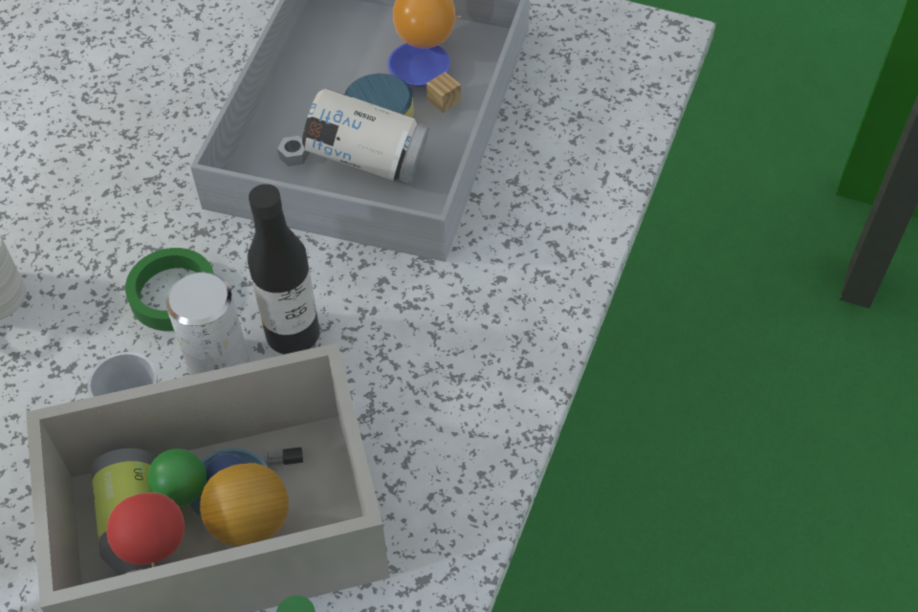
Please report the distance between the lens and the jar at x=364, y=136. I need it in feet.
4.7 ft.
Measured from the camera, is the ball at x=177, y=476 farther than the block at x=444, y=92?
Nope.
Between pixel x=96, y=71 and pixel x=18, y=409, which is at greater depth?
Pixel x=96, y=71.
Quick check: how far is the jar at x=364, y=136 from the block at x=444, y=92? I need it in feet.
0.5 ft.
